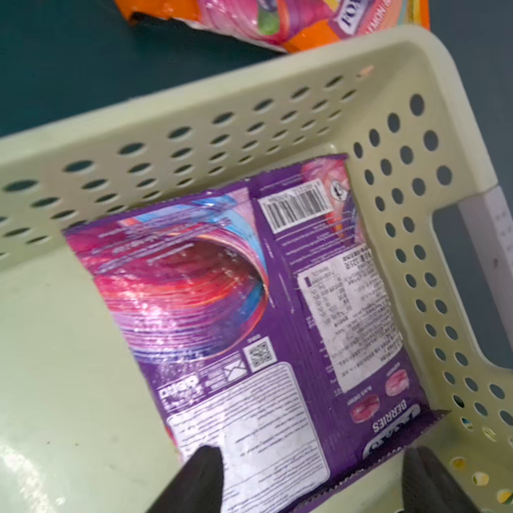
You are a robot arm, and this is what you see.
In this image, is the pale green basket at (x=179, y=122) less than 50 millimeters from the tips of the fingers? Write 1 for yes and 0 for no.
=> 0
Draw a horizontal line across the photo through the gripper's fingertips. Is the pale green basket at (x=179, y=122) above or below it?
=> above
